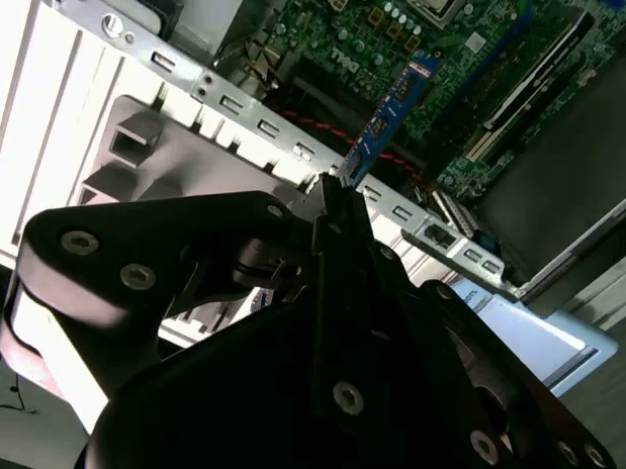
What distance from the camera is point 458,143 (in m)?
0.30

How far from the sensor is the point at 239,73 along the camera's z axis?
269 millimetres

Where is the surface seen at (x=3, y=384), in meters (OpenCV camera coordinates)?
(-1.270, 0.617, 1.615)

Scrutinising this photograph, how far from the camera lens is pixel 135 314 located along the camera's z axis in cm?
7.0

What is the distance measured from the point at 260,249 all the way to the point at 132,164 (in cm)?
28.9

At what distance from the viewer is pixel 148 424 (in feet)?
0.18

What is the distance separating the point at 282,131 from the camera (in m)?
0.21

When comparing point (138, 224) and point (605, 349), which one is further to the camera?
point (605, 349)

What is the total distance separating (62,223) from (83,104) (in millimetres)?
359

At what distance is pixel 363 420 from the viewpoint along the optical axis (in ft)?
0.22

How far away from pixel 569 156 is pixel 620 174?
0.181 feet

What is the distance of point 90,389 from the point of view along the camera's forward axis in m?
0.07

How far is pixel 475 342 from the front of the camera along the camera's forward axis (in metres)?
0.11

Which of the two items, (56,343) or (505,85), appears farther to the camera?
(505,85)

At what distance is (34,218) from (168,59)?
14.4 centimetres

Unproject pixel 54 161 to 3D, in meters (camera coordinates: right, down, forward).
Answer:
(-0.263, -0.075, 0.400)

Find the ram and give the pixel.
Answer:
(392, 112)

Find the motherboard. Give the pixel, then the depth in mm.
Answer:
(461, 53), 328 mm

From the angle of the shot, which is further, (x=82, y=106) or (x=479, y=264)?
(x=82, y=106)
